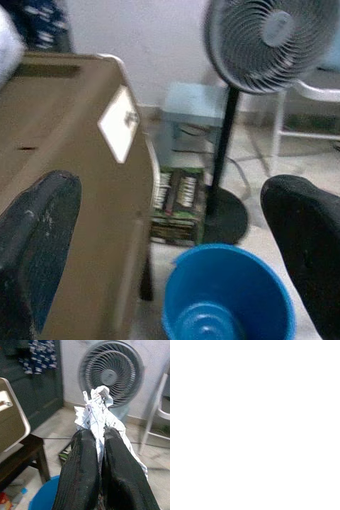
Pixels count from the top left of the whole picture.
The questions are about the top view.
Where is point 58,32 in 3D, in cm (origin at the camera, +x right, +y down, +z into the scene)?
(-40.5, -49.9, 101.9)

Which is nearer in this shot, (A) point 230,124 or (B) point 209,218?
(A) point 230,124

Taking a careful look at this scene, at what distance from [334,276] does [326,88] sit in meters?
1.108

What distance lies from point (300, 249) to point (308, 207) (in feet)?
0.041

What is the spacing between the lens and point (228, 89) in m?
0.756

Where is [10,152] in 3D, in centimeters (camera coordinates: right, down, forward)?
(-12.1, -1.4, 21.2)

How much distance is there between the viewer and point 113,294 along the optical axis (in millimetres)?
253

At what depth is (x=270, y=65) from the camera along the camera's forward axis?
609 mm

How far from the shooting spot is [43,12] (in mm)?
813

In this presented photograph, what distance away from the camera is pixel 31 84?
312 mm

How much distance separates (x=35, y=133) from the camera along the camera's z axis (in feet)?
0.745

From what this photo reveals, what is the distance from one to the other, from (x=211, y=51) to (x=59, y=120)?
0.428m

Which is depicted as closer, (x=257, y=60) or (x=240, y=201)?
(x=257, y=60)

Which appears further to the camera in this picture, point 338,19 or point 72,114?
point 338,19

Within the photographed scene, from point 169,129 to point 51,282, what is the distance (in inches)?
42.96

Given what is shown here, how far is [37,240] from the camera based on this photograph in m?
0.064

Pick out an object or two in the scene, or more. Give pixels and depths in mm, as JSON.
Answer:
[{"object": "dark crate", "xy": [176, 205], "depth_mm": 903}]

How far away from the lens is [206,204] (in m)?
1.013
